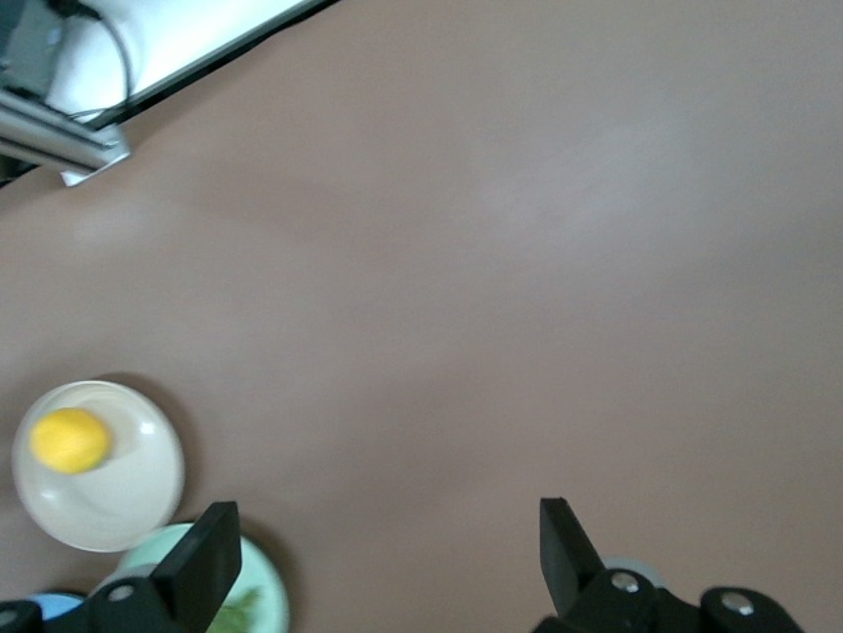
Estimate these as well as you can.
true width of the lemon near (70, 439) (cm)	7.8
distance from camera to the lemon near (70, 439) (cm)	55.1
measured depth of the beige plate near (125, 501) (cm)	59.5
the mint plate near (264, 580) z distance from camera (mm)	583
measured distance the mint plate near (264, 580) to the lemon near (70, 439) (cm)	26.6
